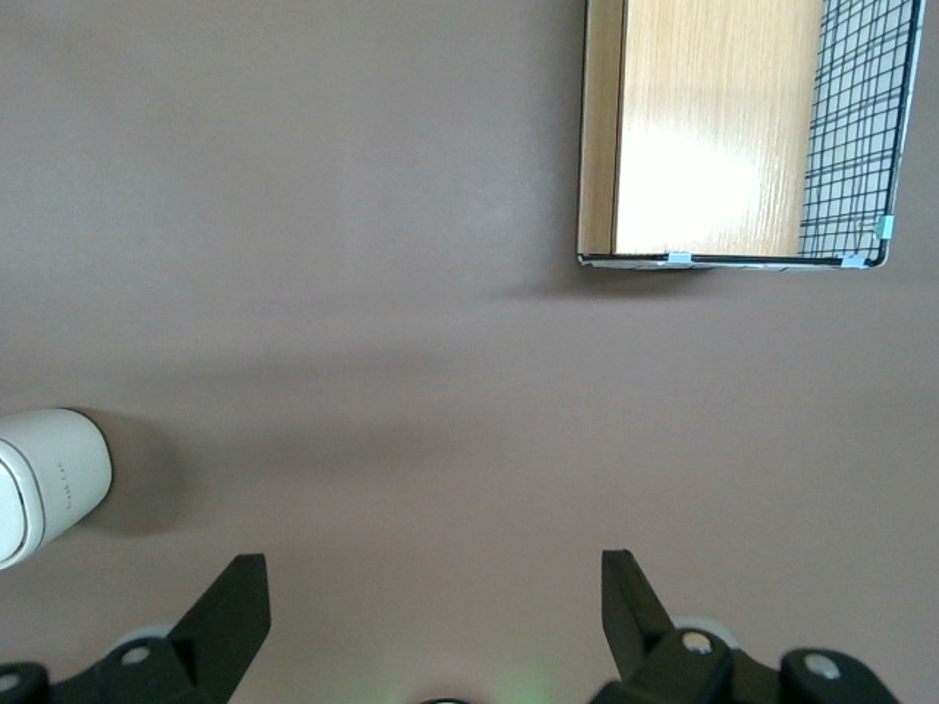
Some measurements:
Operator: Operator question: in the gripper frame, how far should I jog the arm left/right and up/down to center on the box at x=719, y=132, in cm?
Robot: Right by 20.2 cm / up by 19.0 cm.
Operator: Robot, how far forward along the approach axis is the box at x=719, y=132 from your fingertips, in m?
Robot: 0.321 m.
